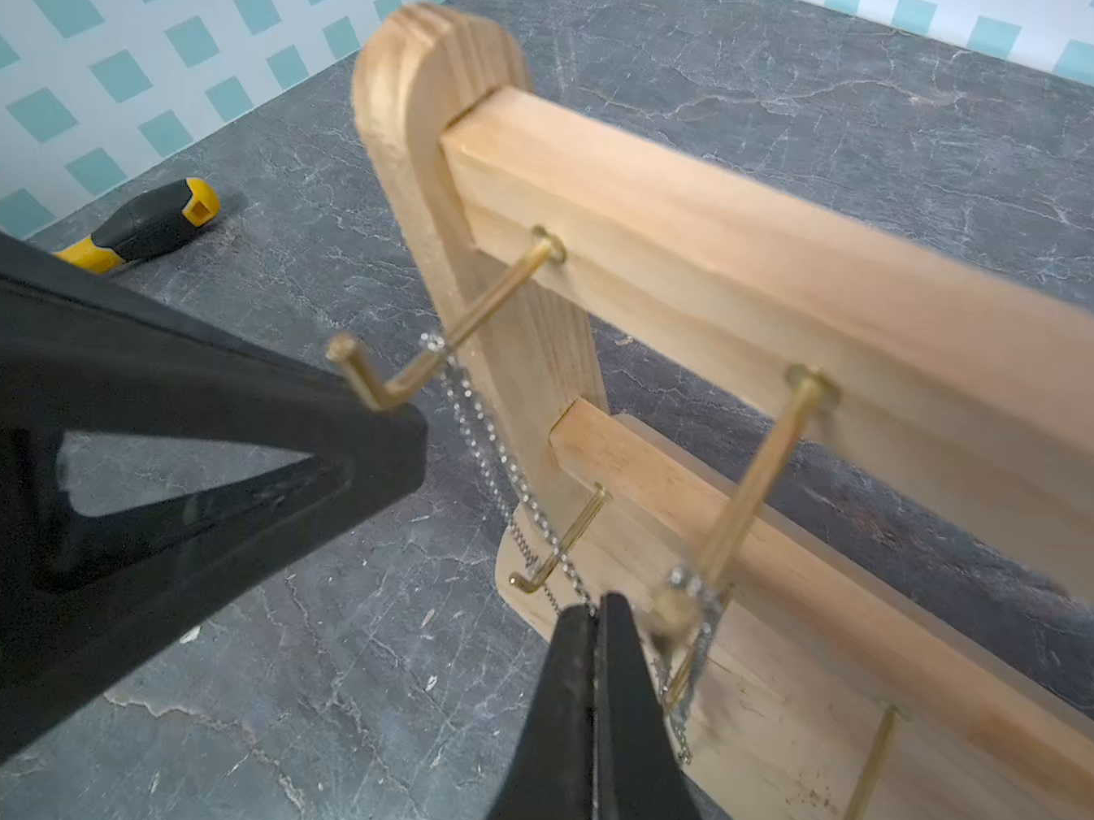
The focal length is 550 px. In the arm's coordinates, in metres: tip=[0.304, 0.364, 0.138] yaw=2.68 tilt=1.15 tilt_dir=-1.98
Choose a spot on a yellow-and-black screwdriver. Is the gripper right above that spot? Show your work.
Yellow-and-black screwdriver: at (153, 223)
Where the gripper would land: (632, 735)
Offset right in the image ≈ -0.290 m
Offset up in the image ≈ 0.248 m
Image right, in the arm's axes = (cos(yaw), sin(yaw)) = (cos(2.68), sin(2.68)) = (-0.895, 0.445)
Image up, in the arm's axes = (-sin(yaw), cos(yaw)) = (-0.445, -0.895)
Move = offset right × image right + offset up × image up = -0.290 × (-0.895, 0.445) + 0.248 × (-0.445, -0.895) = (0.149, -0.351) m
Target = tip + move = (0.304, 0.364) + (0.149, -0.351) = (0.453, 0.013) m
Distance to move = √(0.149² + (-0.351)²) = 0.381 m
Lined up (within 0.02 m)? 0.381 ≥ 0.02, so no
